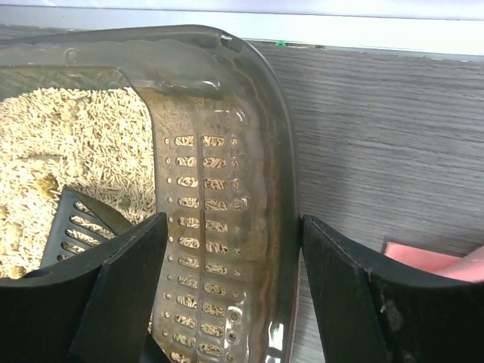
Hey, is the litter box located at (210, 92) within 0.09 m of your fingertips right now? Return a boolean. true
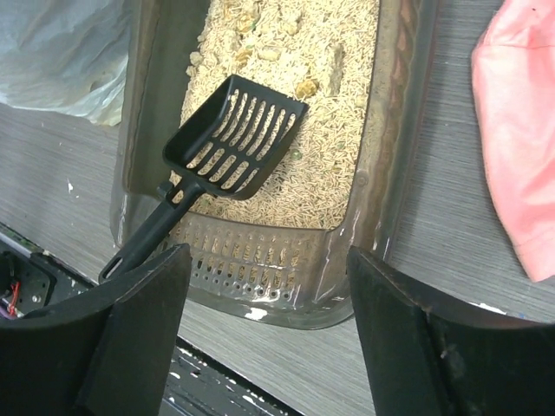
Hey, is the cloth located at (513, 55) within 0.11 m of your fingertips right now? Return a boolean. false
